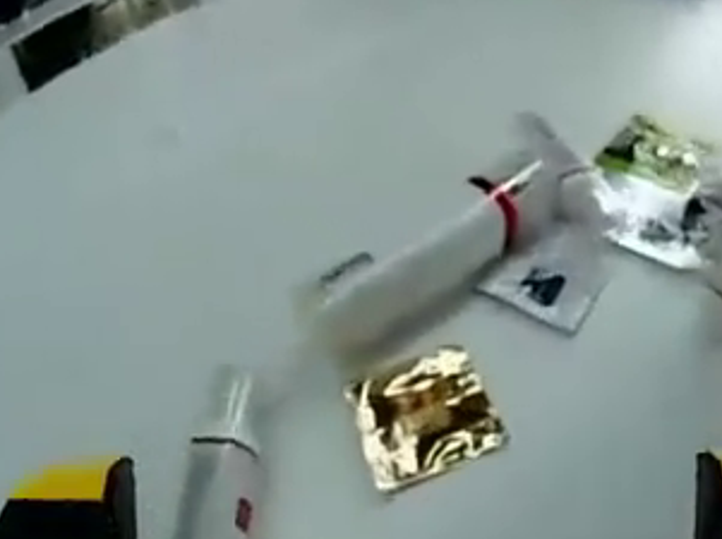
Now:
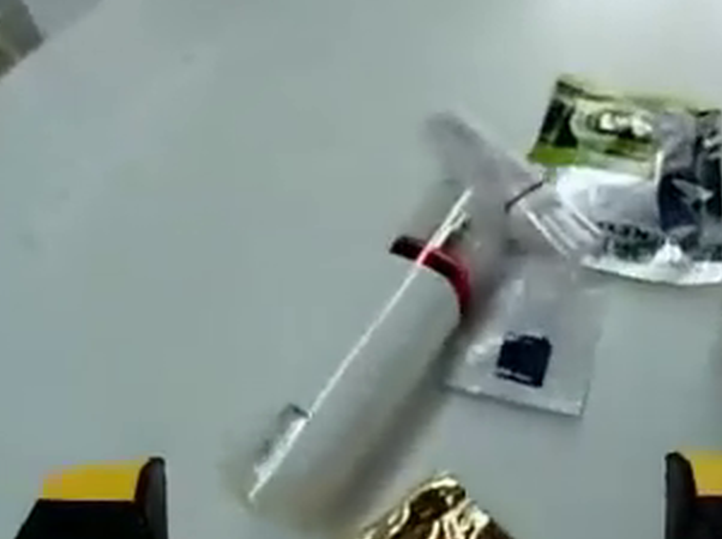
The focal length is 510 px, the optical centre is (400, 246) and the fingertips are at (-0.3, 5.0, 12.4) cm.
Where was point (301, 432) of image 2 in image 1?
[364, 279]
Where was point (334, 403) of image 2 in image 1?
[396, 268]
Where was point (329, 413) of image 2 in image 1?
[389, 273]
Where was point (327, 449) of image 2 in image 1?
[377, 299]
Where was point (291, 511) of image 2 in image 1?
[331, 336]
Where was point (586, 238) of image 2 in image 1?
[616, 215]
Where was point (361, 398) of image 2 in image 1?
[413, 268]
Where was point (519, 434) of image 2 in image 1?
[524, 336]
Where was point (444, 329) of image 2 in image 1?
[488, 253]
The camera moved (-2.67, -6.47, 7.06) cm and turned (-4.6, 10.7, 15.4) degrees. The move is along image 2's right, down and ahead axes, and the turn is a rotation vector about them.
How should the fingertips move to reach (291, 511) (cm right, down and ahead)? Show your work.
In image 1: (331, 336)
Lens distortion: too large to triangulate
Depth ≈ 17.0 cm
Right of the camera ≈ -4.1 cm
Down from the camera ≈ 10.0 cm
From the fingertips = (right, down, depth) - fingertips = (-4.1, 10.0, 17.0) - (-0.3, 5.0, 12.4) = (-3.8, 5.0, 4.6) cm
Between the fingers? no
